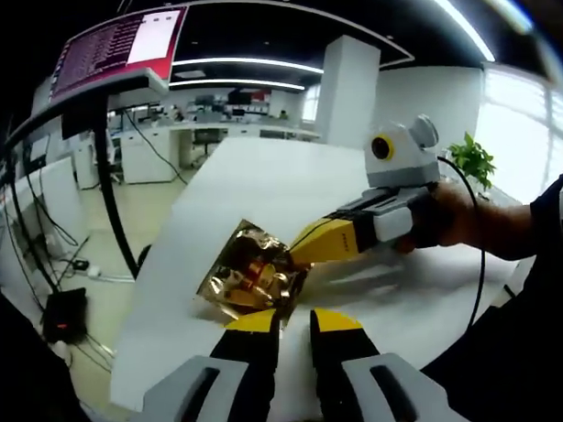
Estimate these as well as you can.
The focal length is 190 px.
how far is point (x=432, y=187) from the white worktop at pixel (x=264, y=188) in real life
Roughly is fine.
0.26 metres
Please give distance of point (x=374, y=85) from point (x=146, y=114). Roughly is fine.
5.12 metres
What depth does the camera see point (x=358, y=274) at? Roughly is fine.
0.17 metres
Let me know the depth of the white worktop at pixel (x=264, y=188). Roughly is fine.
0.34 metres
checking depth order, point (x=235, y=166) or point (x=432, y=187) nearer the camera?
point (x=432, y=187)
Which one's further back, point (x=284, y=234) or point (x=193, y=79)?
point (x=193, y=79)
